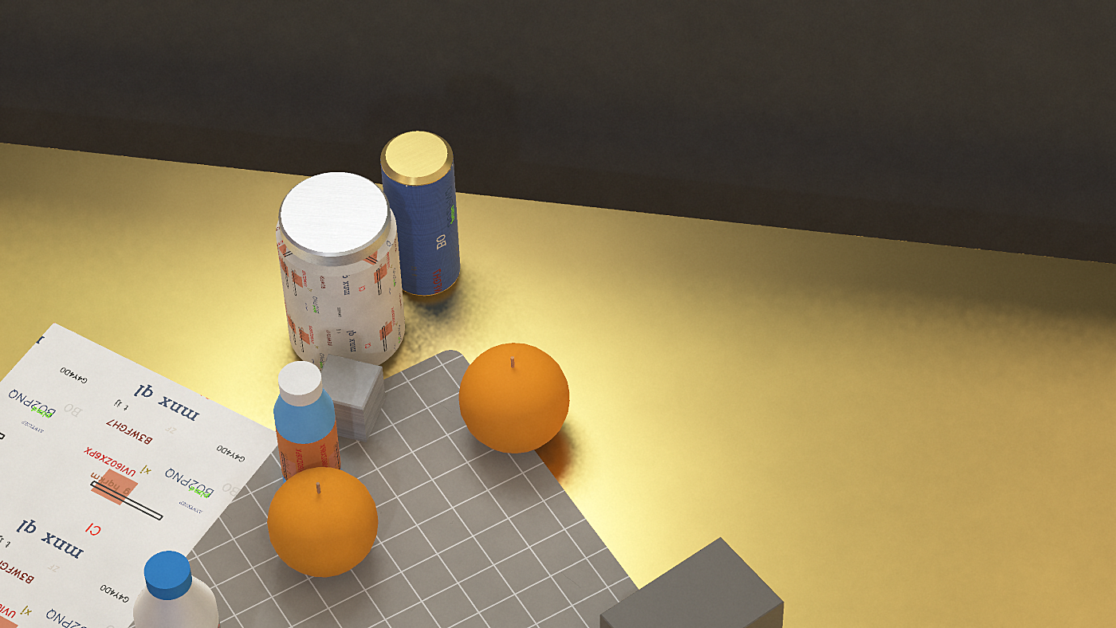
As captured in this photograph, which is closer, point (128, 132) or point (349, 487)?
point (349, 487)

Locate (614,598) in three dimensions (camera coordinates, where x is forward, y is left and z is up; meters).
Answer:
(2.229, -0.039, -0.199)

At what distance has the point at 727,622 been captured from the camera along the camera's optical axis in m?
2.17

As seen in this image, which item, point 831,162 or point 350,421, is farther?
point 831,162

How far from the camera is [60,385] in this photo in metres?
2.36

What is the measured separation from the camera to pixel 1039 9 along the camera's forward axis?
236.1 cm

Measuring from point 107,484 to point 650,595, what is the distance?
0.41m

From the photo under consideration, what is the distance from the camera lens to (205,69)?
2.56 m

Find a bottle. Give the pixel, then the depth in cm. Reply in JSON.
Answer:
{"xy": [304, 421], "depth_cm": 221.7}

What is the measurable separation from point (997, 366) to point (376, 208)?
0.47 meters

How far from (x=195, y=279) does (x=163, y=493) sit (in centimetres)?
20.1

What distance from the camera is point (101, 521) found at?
227.8 cm

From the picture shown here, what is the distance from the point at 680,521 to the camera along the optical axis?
2.27 m

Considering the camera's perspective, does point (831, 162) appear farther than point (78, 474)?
Yes

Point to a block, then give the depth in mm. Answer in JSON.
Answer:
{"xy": [354, 394], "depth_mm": 2294}

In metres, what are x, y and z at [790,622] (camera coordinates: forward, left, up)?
(2.214, -0.161, -0.214)

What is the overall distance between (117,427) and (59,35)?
387 millimetres

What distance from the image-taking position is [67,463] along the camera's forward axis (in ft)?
7.58

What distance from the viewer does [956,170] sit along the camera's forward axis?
2.51 meters
